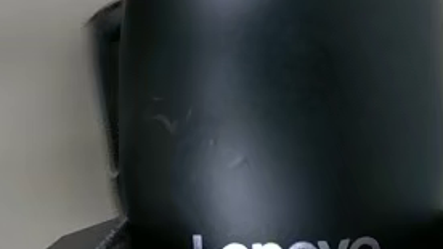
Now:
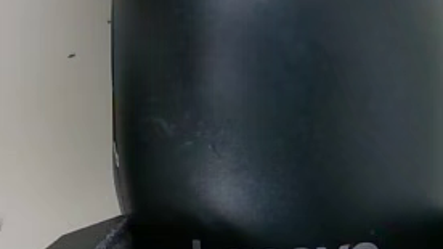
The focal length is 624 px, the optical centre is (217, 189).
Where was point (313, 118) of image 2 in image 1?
moved
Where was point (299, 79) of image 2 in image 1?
moved
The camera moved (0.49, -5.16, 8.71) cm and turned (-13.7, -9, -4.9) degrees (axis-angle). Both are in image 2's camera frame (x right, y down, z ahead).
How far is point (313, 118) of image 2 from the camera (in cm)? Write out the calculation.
Same point in image 1: it moved, so can't triangulate
Depth ≈ 8.6 cm
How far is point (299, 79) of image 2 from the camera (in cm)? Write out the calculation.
Same point in image 1: it moved, so can't triangulate
Depth ≈ 8.7 cm
